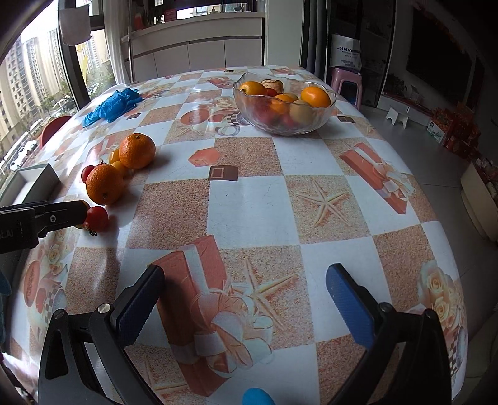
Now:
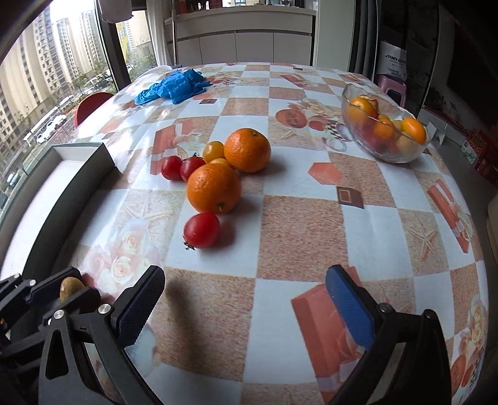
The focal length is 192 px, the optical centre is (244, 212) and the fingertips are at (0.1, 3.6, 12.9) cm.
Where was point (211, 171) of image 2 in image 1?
[96, 170]
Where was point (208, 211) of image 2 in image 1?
[97, 201]
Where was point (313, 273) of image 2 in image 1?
[169, 242]
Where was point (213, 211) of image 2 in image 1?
[101, 200]
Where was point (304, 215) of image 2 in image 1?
[171, 195]
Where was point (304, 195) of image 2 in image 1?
[177, 179]
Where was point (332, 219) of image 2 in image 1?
[196, 194]
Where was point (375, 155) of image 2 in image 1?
[270, 132]
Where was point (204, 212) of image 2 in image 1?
[96, 201]
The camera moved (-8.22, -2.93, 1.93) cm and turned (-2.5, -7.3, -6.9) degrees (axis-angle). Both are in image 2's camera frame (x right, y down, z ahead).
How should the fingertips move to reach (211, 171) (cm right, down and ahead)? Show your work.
Match in image 1: (96, 170)
Lens distortion: too large to triangulate
Depth ≈ 11.9 cm
Right of the camera = (x - centre x) × depth / focal length = (211 - 244) × 11.9 / 192 = -2.0 cm
Down from the camera = (y - centre y) × depth / focal length = (171 - 212) × 11.9 / 192 = -2.5 cm
From the fingertips = (right, down, depth) - fingertips = (-2.0, -2.5, 11.9) - (0.1, 3.6, 12.9) = (-2.1, -6.1, -1.0) cm
Would the fingertips close on that exact spot? no
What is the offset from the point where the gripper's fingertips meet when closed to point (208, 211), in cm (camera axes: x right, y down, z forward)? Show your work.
Match in image 1: (97, 201)
Lens distortion: too large to triangulate
Depth ≈ 12.3 cm
Right of the camera = (x - centre x) × depth / focal length = (208 - 244) × 12.3 / 192 = -2.3 cm
Down from the camera = (y - centre y) × depth / focal length = (211 - 212) × 12.3 / 192 = -0.1 cm
From the fingertips = (right, down, depth) - fingertips = (-2.3, -0.1, 12.3) - (0.1, 3.6, 12.9) = (-2.4, -3.7, -0.6) cm
Would the fingertips close on that exact spot? no
